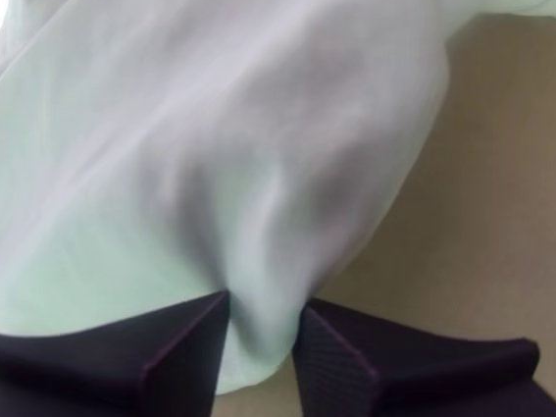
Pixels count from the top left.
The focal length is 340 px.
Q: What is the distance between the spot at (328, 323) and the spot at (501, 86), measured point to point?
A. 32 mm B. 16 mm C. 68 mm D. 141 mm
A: D.
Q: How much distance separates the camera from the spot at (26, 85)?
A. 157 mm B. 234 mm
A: A.
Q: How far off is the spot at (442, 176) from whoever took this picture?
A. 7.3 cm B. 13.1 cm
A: B.
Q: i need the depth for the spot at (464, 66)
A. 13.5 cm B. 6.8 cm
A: A.
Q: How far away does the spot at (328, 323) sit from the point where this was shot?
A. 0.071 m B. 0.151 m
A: A.
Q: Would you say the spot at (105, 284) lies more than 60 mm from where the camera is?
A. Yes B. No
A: A.
